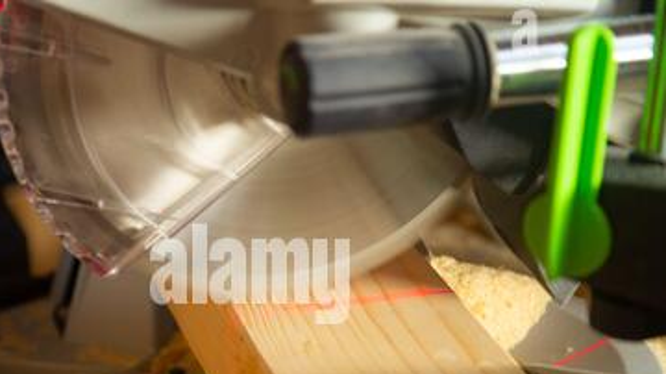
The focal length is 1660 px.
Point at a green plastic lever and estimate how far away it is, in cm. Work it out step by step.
Location: (578, 163)
Endpoints: (559, 276), (596, 24)
Size in the image = √((596 − 559)² + (276 − 24)²) = 255 px
Real size ≈ 7.5 cm
Depth = focal length × real size ÷ size in the image = 1660 × 7.5 ÷ 255 = 48.8 cm
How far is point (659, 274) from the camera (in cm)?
49.2
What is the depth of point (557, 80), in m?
0.481
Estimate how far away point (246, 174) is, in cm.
57.8
